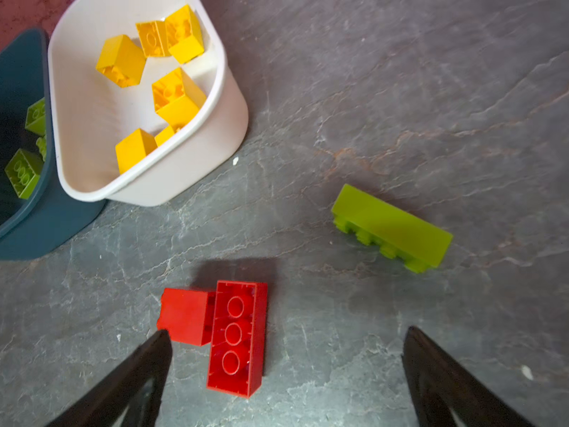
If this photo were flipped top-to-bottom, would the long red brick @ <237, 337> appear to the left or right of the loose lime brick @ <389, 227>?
left
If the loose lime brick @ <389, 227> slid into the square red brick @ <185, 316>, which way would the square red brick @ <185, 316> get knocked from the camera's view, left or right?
left
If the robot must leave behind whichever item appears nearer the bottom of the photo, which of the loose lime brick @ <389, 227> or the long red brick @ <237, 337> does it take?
the loose lime brick
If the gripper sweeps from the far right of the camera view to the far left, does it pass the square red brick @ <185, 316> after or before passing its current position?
after
